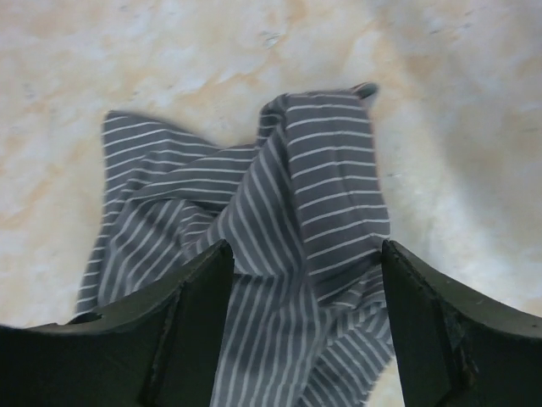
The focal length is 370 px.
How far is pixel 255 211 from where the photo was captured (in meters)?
0.17

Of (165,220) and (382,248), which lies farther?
(165,220)

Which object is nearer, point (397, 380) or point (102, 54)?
point (397, 380)

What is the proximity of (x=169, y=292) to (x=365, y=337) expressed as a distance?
6.07 inches

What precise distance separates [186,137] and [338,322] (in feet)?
0.44

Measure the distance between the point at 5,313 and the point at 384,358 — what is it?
0.762 ft

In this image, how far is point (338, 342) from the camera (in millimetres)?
213

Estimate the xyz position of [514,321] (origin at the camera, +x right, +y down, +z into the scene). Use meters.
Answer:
(0.048, 0.023, 0.067)

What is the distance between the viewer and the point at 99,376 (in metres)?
0.06

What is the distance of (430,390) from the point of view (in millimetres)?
88

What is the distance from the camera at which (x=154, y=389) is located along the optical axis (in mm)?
76

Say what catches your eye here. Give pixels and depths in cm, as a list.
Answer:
- underwear (314, 195): 14.5 cm

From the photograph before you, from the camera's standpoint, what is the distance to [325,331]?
7.20 inches

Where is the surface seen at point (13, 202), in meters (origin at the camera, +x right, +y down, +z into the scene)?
(-0.159, -0.001, 0.242)

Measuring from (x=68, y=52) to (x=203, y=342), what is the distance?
22.0 centimetres

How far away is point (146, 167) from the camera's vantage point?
21.7cm

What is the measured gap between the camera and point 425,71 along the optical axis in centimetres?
21.7

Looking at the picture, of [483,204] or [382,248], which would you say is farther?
[483,204]
